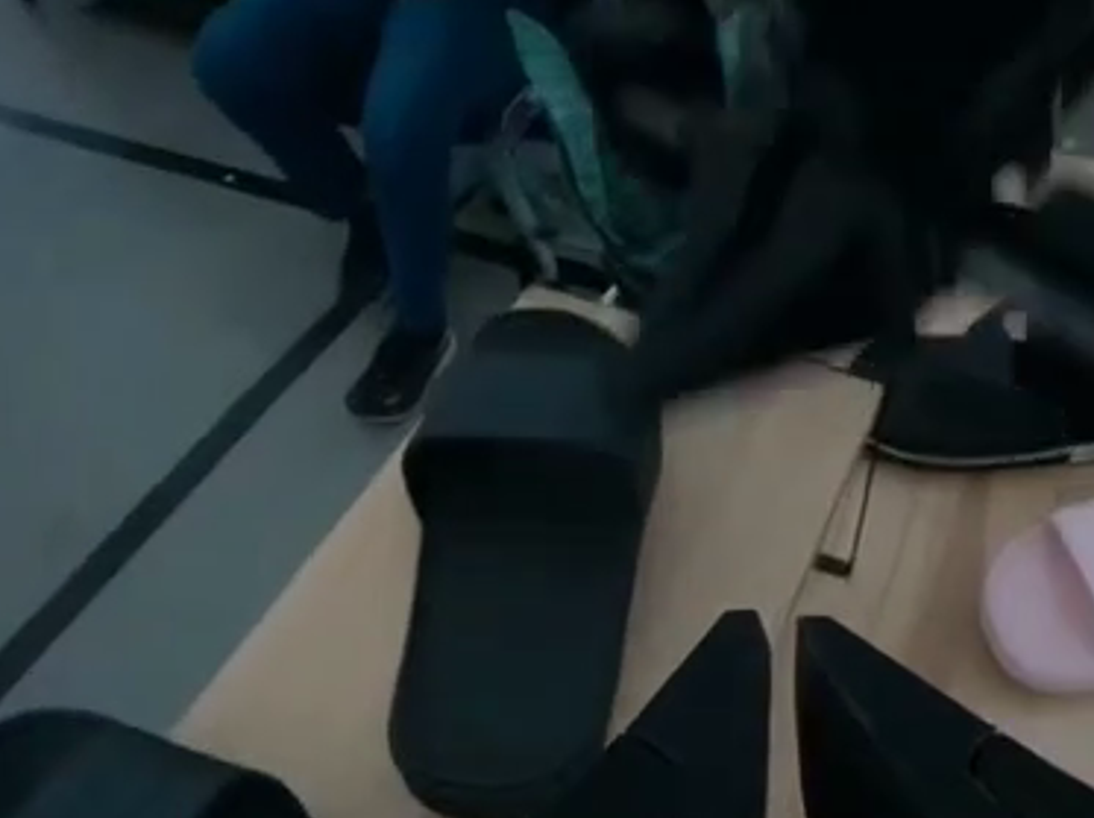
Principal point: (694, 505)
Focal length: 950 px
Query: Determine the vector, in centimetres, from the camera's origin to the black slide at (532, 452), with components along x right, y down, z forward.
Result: (-6.1, -2.0, 36.2)
